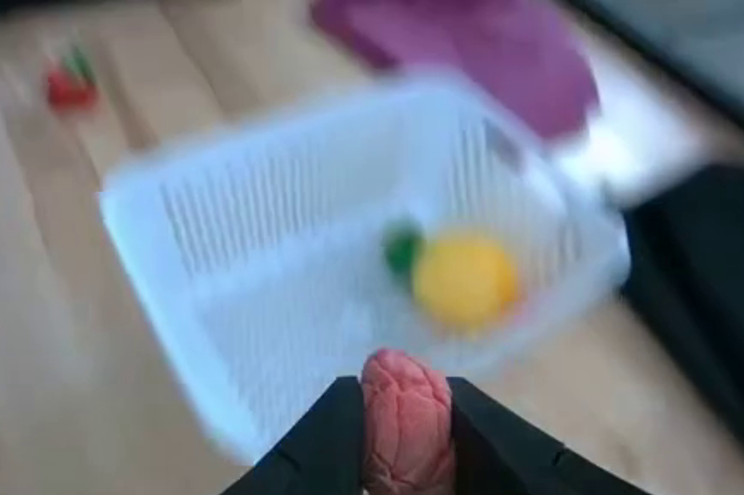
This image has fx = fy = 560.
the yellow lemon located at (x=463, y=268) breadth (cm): 5.7
